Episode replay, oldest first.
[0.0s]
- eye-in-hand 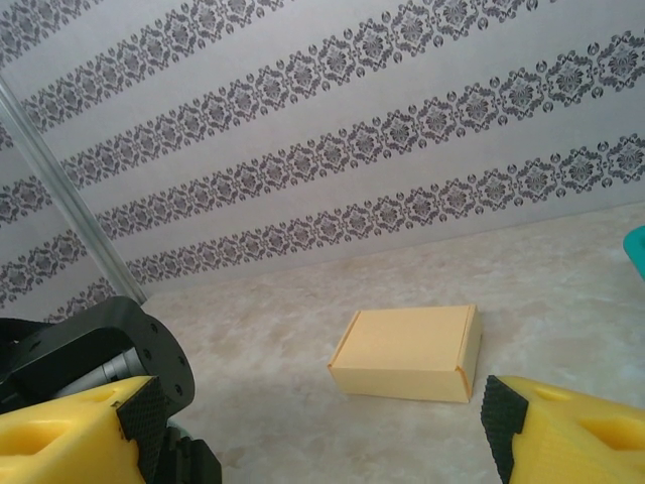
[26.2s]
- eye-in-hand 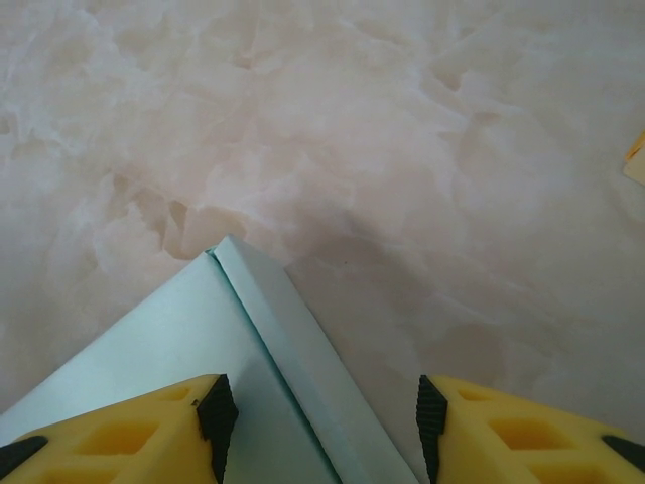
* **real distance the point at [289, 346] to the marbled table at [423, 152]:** 82 mm
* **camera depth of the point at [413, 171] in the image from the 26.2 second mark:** 136 mm
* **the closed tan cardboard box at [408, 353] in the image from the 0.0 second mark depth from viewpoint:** 419 mm
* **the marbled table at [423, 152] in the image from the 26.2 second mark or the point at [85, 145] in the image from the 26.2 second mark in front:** the marbled table at [423, 152] in the image from the 26.2 second mark
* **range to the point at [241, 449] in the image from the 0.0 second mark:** 445 mm
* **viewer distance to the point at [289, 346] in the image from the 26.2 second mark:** 95 mm
